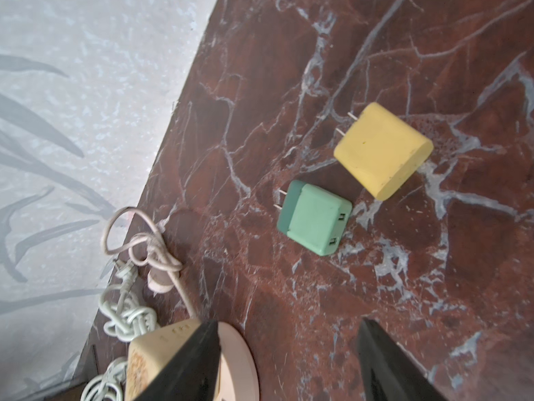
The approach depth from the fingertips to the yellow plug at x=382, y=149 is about 73mm.
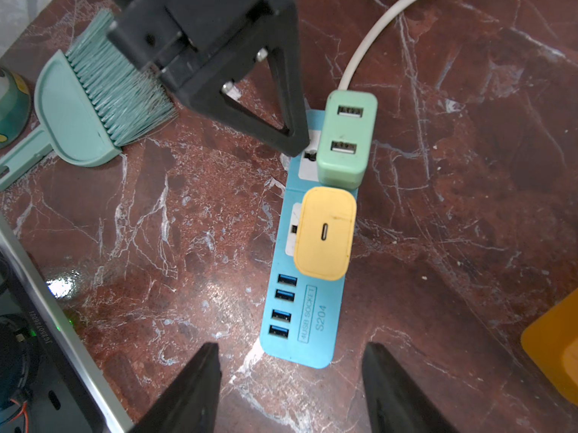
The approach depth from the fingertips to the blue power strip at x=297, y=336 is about 50mm.
